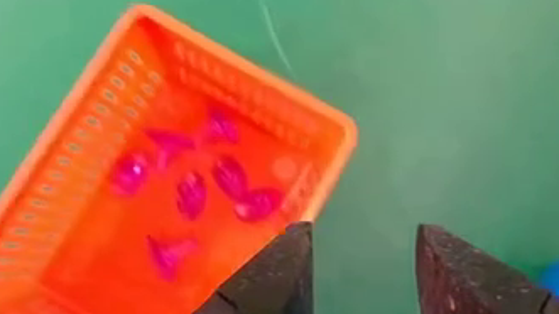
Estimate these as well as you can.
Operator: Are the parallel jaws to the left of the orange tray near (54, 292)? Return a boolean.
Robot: False
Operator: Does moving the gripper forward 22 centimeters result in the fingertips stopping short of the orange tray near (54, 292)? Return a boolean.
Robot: False
